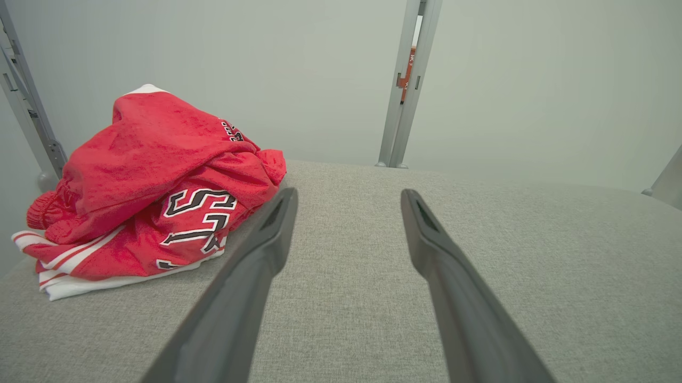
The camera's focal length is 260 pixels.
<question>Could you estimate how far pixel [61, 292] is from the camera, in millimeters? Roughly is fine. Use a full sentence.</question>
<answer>The depth of pixel [61, 292] is 205 mm.</answer>
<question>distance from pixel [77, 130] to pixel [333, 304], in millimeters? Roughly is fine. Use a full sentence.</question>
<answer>A string stretched from pixel [77, 130] to pixel [333, 304] would measure 938 mm.</answer>
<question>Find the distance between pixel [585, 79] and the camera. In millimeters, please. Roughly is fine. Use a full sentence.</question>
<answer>Pixel [585, 79] has a depth from the camera of 692 mm.</answer>
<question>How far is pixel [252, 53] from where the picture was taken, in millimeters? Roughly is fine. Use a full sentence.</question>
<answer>From the look of it, pixel [252, 53] is 641 mm from the camera.</answer>
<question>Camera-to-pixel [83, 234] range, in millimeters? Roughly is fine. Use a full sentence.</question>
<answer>From where the picture was taken, pixel [83, 234] is about 212 mm away.</answer>
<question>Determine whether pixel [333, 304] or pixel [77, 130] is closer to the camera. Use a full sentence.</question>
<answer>In this photo, of pixel [333, 304] and pixel [77, 130], the one closer to the camera is pixel [333, 304].</answer>
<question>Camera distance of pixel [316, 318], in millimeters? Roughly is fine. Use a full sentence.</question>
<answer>Along the camera's viewing axis, pixel [316, 318] is 214 mm out.</answer>
